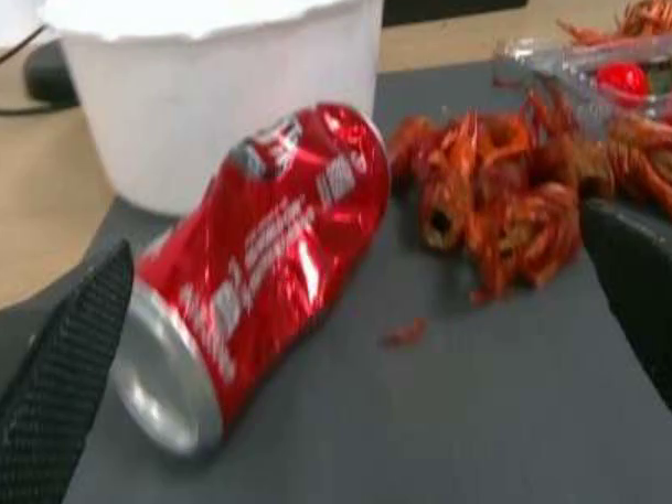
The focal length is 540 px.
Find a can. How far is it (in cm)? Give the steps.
Pixel: (247, 271)
Edges: (186, 218), (314, 322)
Size in the image = √((314 − 186)² + (322 − 218)²) = 165 px
Actual size ≈ 6.4 cm
Depth = focal length × actual size / size in the image = 540 × 6.4 / 165 = 20.9 cm
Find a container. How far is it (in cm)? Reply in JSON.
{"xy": [192, 49], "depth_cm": 27.1}
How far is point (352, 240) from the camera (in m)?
0.249
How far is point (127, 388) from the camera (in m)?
0.195
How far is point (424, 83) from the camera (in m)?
0.468
